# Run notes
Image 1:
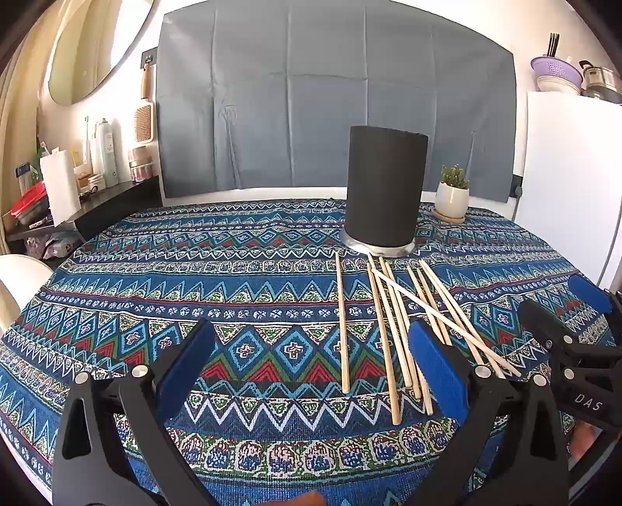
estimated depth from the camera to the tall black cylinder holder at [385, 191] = 27cm
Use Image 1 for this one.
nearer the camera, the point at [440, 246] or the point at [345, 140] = The point at [440, 246]
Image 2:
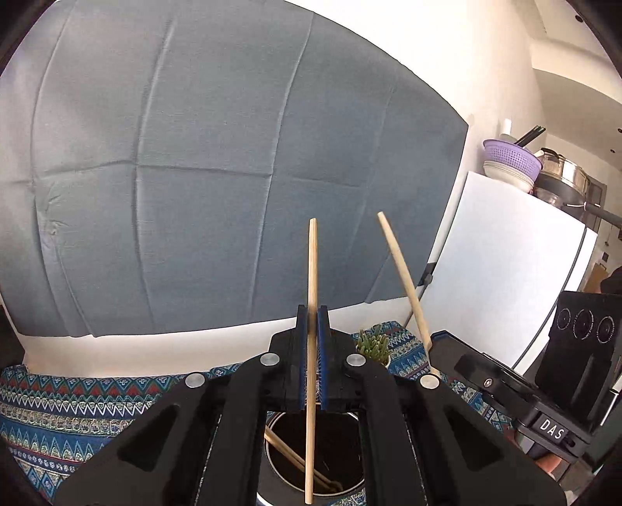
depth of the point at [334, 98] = 34cm
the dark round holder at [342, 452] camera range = 19cm
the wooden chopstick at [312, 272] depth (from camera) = 15cm
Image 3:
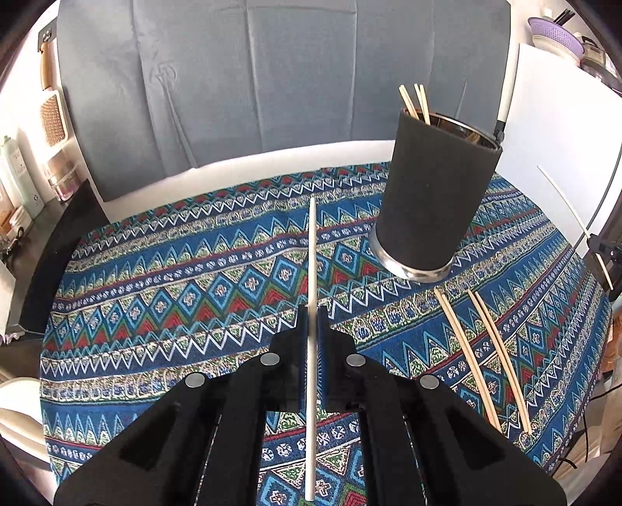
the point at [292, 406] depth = 6cm
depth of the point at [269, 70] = 33cm
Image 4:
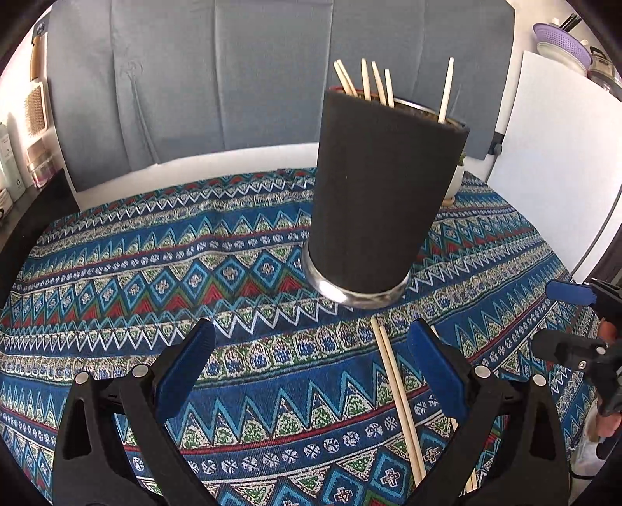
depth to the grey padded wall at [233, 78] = 32cm
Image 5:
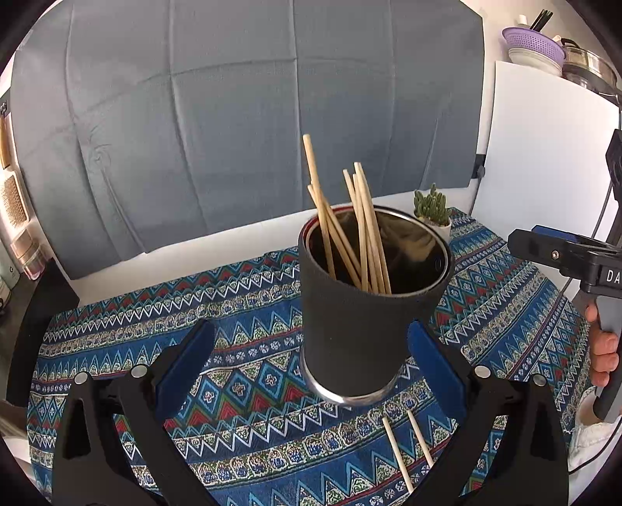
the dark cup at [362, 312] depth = 12cm
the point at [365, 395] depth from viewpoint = 21cm
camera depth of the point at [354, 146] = 44cm
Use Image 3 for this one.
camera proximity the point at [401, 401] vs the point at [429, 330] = The point at [401, 401]
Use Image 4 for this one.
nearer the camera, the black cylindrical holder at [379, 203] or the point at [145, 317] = The black cylindrical holder at [379, 203]
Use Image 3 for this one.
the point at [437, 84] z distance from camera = 43cm
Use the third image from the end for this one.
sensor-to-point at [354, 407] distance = 6cm
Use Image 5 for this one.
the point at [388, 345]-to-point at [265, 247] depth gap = 36cm
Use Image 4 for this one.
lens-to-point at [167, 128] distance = 34cm
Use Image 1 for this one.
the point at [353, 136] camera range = 27cm
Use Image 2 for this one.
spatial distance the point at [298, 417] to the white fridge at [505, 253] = 74cm
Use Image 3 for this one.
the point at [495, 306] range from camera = 22cm
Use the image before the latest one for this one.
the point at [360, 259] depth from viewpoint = 18cm
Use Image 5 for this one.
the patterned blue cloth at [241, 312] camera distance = 31cm
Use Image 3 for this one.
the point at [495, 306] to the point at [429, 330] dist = 11cm
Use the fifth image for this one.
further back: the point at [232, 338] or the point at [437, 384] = The point at [232, 338]
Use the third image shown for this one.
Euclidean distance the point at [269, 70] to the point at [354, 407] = 47cm
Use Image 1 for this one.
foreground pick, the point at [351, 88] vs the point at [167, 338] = The point at [167, 338]
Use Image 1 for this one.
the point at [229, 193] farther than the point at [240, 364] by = 46cm
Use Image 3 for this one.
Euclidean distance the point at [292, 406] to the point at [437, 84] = 68cm
